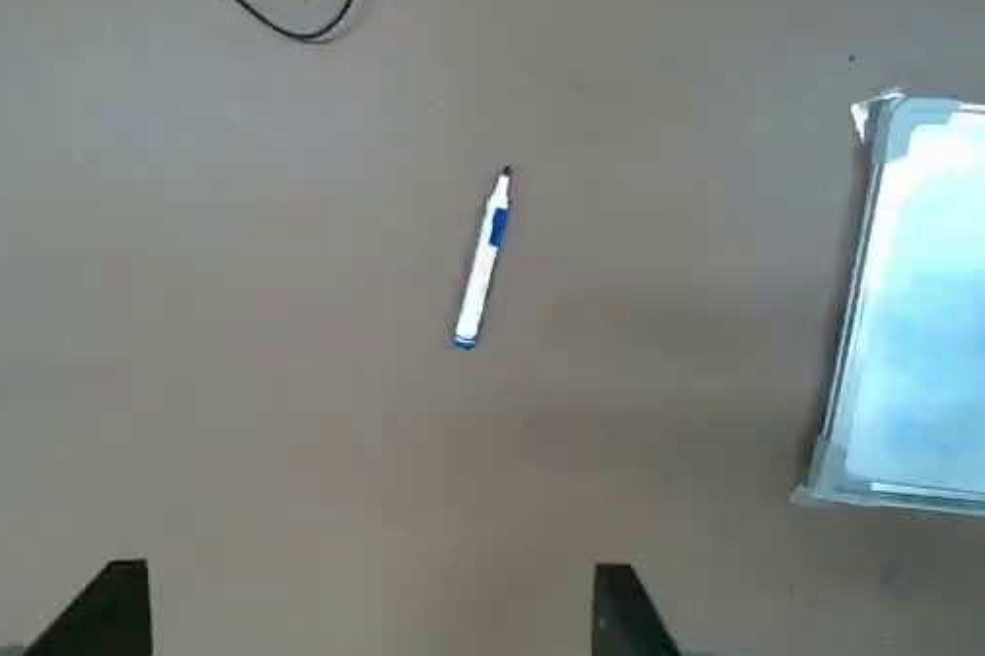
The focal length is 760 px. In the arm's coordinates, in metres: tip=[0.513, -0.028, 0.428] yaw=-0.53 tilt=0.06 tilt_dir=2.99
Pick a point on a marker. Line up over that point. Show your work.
Marker: at (483, 259)
Going straight down, the gripper lands at: (446, 313)
Error right in the image ≈ 0.028 m
Error up in the image ≈ 0.041 m
Image right, in the arm's axes = (cos(yaw), sin(yaw)) = (cos(-0.53), sin(-0.53)) = (0.863, -0.506)
Image up, in the arm's axes = (-sin(yaw), cos(yaw)) = (0.506, 0.863)
Move = error right × image right + error up × image up = 0.028 × (0.863, -0.506) + 0.041 × (0.506, 0.863) = (0.045, 0.021) m
Target = tip + move = (0.513, -0.028) + (0.045, 0.021) = (0.558, -0.007) m
Distance to move = √(0.045² + 0.021²) = 0.050 m
Lined up before moving (within 0.02 m)? 0.050 ≥ 0.02, so no
